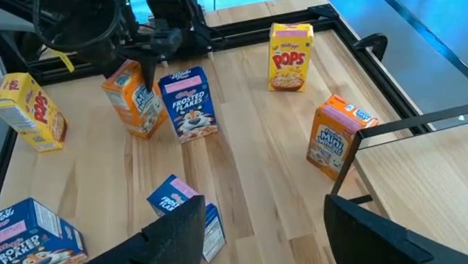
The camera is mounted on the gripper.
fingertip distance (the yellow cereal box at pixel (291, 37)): 449 millimetres
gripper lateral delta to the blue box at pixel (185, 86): left: 97 millimetres
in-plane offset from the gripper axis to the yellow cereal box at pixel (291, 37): right: 75 millimetres, up: 78 millimetres
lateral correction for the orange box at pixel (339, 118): right
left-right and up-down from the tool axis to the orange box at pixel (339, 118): right: 117 millimetres, down: 27 millimetres
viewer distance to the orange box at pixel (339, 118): 372 millimetres
